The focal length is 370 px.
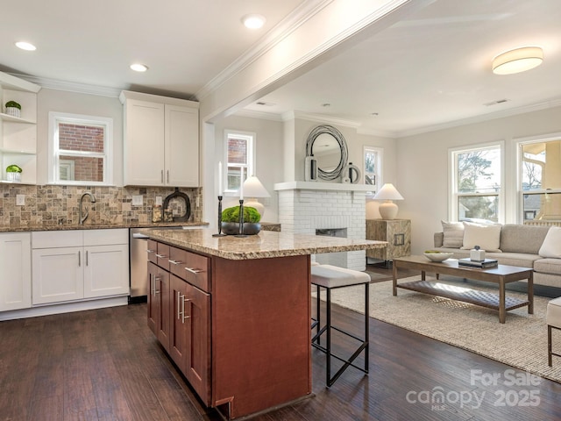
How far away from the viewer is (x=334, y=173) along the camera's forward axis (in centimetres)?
604

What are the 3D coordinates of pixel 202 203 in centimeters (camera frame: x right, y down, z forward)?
(-99, -10, 466)

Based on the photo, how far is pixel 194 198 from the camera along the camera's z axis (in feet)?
16.2

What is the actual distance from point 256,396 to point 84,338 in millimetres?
1898

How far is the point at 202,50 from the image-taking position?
336 cm

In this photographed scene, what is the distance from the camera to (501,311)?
3.30 meters

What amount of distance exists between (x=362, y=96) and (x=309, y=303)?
3543 millimetres

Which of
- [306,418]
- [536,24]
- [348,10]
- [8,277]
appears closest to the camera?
[306,418]

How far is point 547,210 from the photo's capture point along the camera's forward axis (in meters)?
5.18

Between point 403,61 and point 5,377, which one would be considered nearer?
point 5,377

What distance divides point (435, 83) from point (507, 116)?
6.70 feet

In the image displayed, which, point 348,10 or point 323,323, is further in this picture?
point 323,323

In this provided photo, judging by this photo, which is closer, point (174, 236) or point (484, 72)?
point (174, 236)

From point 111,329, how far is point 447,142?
5.90 m

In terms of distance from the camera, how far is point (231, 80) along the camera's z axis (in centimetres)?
384

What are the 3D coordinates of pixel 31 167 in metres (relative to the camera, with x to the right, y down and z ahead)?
(-2.75, -0.48, 4.05)

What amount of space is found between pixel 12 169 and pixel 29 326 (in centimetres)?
167

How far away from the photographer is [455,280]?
17.4ft

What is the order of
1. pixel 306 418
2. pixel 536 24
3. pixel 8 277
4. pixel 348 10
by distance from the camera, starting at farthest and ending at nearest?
pixel 8 277
pixel 536 24
pixel 348 10
pixel 306 418

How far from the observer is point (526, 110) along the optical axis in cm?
534

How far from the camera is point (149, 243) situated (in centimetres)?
296

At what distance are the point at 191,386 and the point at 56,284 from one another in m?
2.31

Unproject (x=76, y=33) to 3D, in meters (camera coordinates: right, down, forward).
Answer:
(-1.70, -1.47, 3.04)
